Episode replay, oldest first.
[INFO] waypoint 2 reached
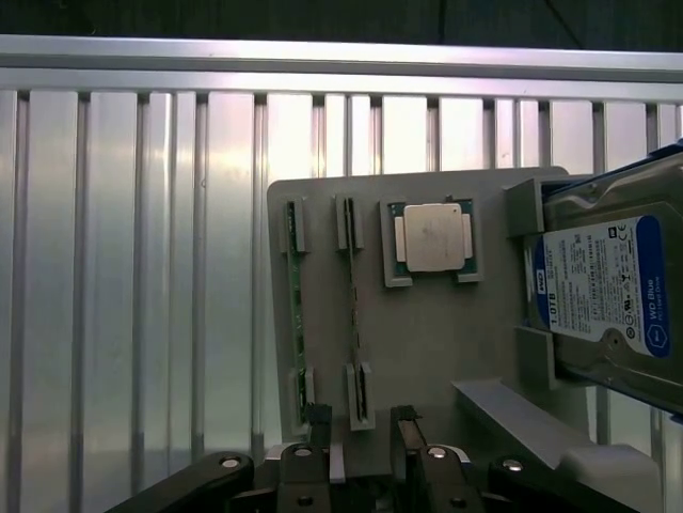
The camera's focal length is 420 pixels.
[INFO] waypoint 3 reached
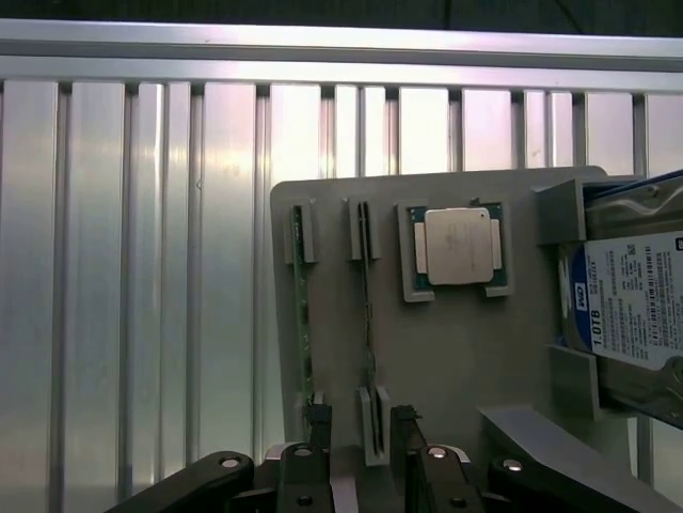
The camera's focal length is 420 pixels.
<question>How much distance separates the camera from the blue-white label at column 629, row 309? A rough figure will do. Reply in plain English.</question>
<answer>The camera is separated from the blue-white label at column 629, row 309 by 19 cm.</answer>
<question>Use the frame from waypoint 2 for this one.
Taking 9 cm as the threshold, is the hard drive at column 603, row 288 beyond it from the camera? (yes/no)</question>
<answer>yes</answer>
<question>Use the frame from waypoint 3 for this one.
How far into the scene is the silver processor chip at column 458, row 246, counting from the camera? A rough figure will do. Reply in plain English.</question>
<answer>From the lens, the silver processor chip at column 458, row 246 is about 24 cm away.</answer>
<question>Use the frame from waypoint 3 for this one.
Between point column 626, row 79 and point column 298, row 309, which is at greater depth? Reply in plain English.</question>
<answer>Ranking point column 626, row 79 and point column 298, row 309 by depth, the farther comes out as point column 626, row 79.</answer>
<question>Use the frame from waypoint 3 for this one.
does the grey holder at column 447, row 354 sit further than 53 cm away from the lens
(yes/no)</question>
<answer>no</answer>
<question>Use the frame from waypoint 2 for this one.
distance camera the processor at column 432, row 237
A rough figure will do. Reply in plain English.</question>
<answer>The distance from the camera to the processor at column 432, row 237 comes out to 27 cm.</answer>
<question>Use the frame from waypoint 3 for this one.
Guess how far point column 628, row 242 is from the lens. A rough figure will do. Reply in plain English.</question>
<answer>Measured from the camera, point column 628, row 242 is 19 cm away.</answer>
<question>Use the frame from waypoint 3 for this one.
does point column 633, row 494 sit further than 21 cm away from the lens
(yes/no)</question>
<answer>no</answer>
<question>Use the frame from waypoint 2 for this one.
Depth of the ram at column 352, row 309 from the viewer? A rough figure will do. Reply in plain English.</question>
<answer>Measured from the camera, the ram at column 352, row 309 is 27 cm away.</answer>
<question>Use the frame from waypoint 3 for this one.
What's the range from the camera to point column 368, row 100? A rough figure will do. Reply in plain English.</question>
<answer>Judging by eye, point column 368, row 100 is 26 cm from the camera.</answer>
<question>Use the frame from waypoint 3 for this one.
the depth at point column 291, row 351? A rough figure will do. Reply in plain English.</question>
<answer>From where the picture was taken, point column 291, row 351 is about 24 cm away.</answer>
